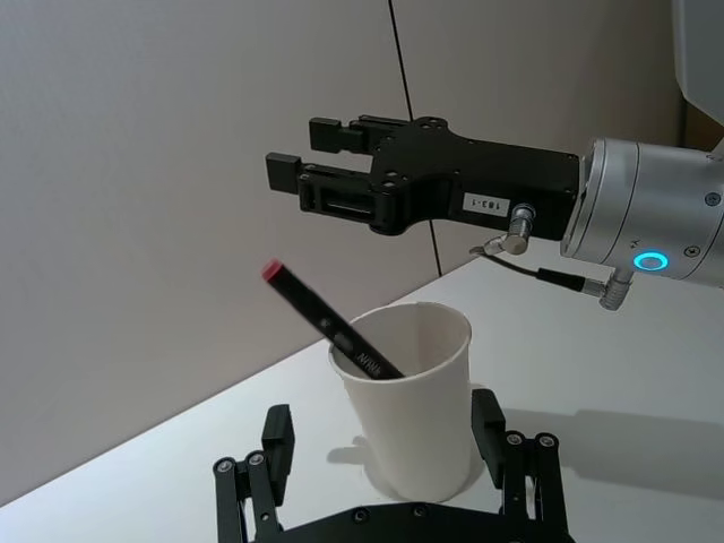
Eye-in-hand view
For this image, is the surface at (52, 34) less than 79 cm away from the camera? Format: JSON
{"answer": true}
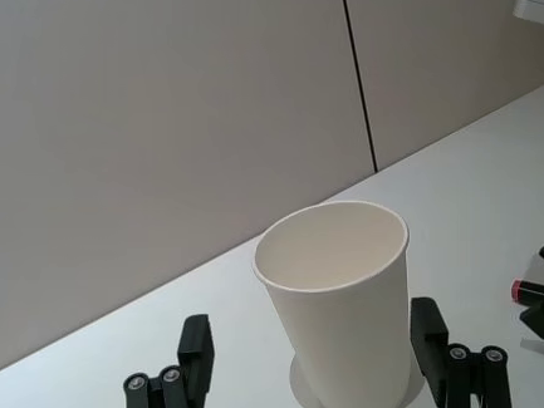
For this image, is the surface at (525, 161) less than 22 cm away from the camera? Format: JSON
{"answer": false}
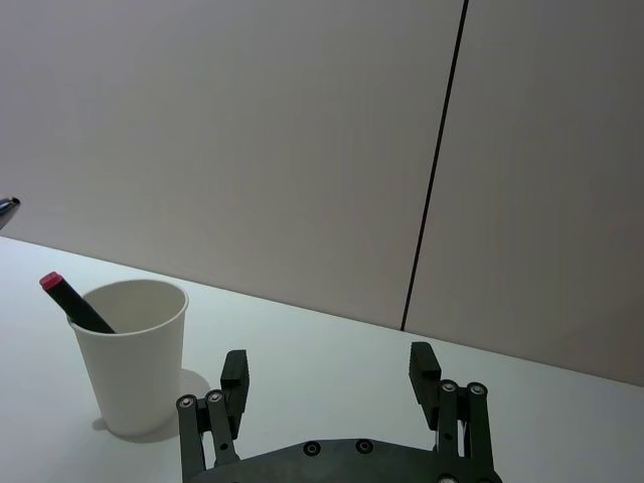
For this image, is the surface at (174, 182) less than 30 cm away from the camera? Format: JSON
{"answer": false}
